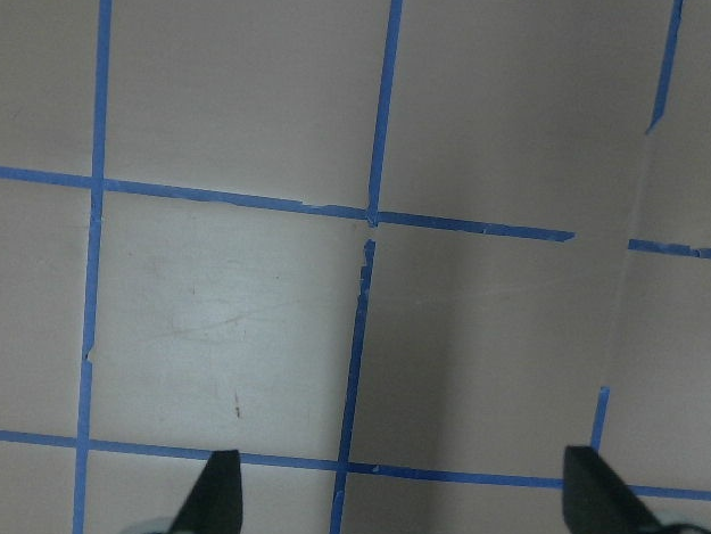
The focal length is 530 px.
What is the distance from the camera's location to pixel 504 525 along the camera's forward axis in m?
0.513

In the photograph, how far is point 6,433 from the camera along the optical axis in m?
0.480

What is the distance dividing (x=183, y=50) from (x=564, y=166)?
1.126 ft

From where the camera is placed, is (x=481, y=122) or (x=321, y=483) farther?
(x=321, y=483)

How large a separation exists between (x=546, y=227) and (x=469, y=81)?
0.146 meters

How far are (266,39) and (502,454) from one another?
43.2 cm

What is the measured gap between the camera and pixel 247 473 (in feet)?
1.624

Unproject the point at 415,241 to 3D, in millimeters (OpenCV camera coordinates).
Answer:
(54, -22, 472)

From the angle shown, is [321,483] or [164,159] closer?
[164,159]

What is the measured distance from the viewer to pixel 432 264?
18.73 inches

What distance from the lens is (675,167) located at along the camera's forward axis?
1.552 feet

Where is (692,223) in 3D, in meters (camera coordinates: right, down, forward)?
(0.308, -0.040, 0.480)

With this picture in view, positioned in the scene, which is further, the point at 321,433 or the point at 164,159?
the point at 321,433

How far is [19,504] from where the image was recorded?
490 mm

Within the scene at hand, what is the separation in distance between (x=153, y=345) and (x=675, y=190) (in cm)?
49.2

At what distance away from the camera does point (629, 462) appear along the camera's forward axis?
0.509m

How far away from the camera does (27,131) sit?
0.446 m

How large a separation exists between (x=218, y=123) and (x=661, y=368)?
464mm

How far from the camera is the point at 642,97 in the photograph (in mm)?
463

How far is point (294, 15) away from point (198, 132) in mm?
127

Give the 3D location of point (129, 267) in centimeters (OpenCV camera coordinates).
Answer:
(-19.9, 0.0, 46.5)
